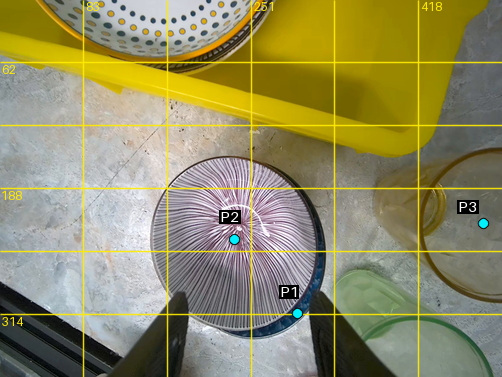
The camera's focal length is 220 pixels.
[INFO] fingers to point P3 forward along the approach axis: 100 mm
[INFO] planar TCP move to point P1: right by 34 mm / down by 53 mm
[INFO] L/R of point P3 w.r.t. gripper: right
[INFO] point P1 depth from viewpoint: 146 mm
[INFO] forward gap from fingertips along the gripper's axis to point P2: 88 mm
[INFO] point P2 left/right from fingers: left by 10 mm
